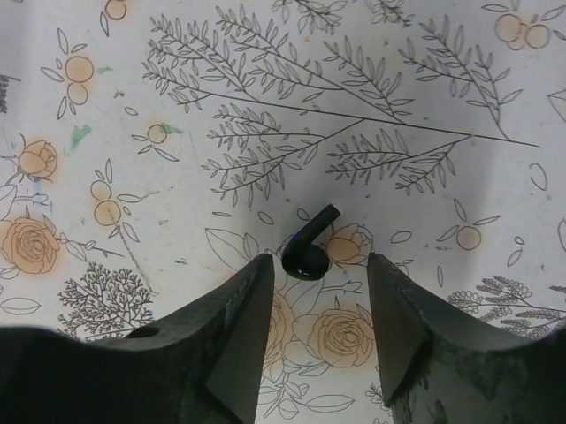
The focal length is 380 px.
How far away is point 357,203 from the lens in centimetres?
14.9

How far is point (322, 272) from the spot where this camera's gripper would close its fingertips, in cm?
0.7

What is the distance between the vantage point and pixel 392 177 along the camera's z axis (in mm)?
144

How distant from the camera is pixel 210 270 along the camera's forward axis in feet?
0.547

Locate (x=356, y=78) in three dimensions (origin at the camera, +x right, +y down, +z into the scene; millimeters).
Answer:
(28, -51, 143)

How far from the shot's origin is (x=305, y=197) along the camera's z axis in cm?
15.3

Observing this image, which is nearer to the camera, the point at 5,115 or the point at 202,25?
the point at 202,25

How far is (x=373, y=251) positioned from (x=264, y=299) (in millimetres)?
48

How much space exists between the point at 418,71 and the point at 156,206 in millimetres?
119

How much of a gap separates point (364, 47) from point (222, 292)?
10.2 centimetres

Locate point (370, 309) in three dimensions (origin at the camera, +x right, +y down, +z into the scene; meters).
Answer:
(0.036, 0.040, 0.153)

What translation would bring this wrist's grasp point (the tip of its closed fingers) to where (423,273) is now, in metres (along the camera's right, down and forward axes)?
(0.041, 0.004, -0.003)

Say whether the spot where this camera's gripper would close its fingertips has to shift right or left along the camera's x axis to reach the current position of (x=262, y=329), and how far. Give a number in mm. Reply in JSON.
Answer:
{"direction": "left", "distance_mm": 21}

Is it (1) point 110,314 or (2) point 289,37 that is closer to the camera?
(2) point 289,37

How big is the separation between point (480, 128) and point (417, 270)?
59 millimetres

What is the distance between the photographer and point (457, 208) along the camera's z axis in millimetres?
140

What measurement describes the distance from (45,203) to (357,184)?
5.47 inches

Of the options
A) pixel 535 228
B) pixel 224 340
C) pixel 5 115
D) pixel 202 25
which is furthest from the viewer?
pixel 5 115

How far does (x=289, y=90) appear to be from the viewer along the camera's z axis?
14.9 centimetres

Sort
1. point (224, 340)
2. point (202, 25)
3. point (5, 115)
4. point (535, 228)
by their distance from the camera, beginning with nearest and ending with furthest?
point (224, 340)
point (535, 228)
point (202, 25)
point (5, 115)

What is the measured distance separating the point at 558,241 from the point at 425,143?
0.204 feet

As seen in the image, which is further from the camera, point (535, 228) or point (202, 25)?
point (202, 25)

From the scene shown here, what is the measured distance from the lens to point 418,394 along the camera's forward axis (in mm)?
70

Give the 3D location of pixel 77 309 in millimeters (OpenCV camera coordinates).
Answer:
(-94, 45, 185)

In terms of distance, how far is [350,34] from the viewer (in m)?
0.141

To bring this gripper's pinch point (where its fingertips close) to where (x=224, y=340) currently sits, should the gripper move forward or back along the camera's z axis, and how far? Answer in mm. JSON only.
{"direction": "back", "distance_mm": 67}

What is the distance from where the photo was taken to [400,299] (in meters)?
0.093
